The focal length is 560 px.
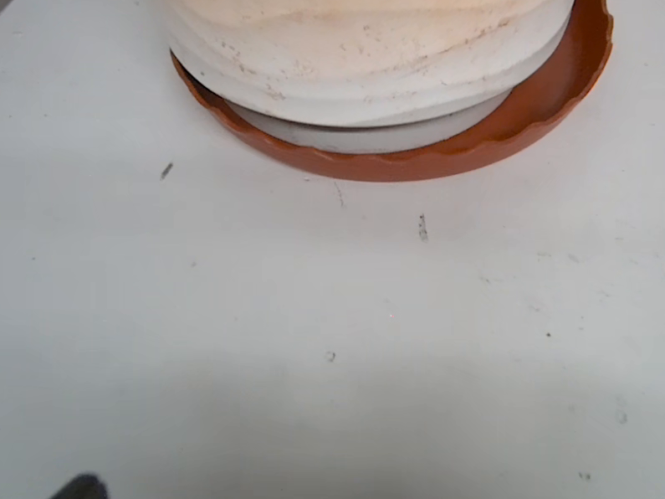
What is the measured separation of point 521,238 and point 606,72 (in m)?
0.12

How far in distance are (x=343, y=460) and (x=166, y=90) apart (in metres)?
0.19

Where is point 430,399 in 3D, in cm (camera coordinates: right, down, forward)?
(3.2, 4.4, 18.2)

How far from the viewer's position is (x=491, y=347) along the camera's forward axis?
0.19m

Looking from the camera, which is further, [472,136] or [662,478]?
[472,136]

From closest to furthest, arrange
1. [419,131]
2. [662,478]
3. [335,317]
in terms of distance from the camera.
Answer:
1. [662,478]
2. [335,317]
3. [419,131]

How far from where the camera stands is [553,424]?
173mm

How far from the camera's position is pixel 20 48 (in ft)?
1.01

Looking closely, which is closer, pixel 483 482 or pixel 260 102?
pixel 483 482

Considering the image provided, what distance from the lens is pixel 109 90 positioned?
0.28 metres

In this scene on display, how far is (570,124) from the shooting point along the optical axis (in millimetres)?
247

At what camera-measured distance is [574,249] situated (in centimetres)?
20.8

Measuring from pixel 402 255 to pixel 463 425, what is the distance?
0.205ft

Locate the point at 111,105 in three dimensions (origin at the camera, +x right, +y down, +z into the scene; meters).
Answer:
(-0.104, -0.065, 0.276)

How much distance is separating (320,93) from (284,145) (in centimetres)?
3.6

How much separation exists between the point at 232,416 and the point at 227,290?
44mm

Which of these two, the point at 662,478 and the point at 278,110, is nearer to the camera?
the point at 662,478

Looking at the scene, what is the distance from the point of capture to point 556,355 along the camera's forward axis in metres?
0.19

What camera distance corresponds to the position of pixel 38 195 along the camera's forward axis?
246 mm

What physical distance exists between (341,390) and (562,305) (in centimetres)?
8.2

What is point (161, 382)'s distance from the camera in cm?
19.4

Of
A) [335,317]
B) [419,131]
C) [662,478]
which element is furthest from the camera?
[419,131]

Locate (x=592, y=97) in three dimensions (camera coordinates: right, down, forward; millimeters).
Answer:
(126, -69, 255)
